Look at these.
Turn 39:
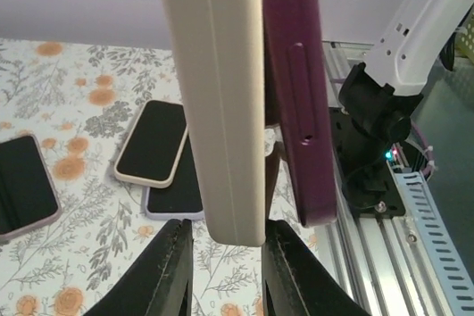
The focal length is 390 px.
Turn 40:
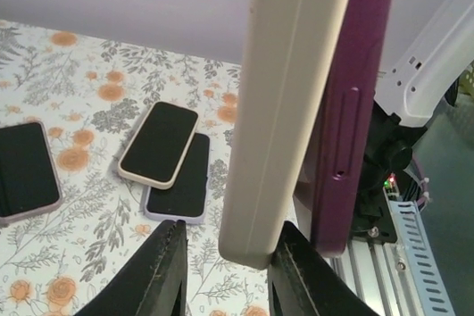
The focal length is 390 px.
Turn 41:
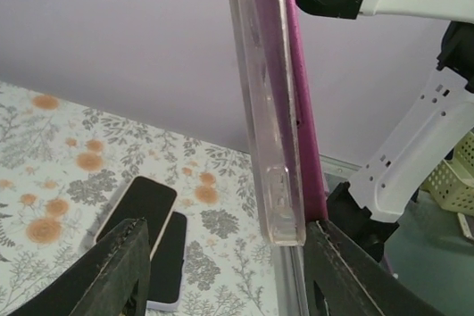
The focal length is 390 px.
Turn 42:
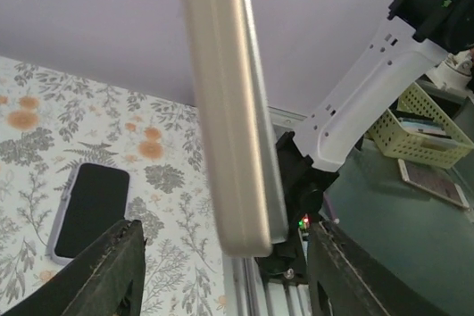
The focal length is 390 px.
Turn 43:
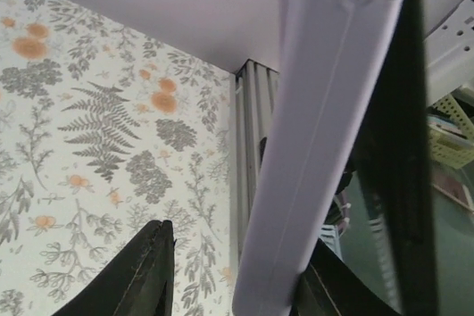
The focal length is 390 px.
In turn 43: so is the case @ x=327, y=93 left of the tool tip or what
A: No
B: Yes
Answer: A
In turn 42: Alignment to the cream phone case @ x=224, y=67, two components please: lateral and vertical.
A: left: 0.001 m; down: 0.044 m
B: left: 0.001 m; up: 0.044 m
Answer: B
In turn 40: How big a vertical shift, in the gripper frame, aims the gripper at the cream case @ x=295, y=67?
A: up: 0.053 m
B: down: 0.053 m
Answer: A
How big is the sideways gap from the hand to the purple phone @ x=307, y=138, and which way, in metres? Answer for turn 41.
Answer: right: 0.017 m
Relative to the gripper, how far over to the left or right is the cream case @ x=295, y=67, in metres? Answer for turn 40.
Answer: right: 0.009 m
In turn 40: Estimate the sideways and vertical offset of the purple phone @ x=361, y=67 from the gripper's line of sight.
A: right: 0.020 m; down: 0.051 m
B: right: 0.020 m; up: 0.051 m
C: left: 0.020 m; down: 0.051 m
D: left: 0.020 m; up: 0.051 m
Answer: B
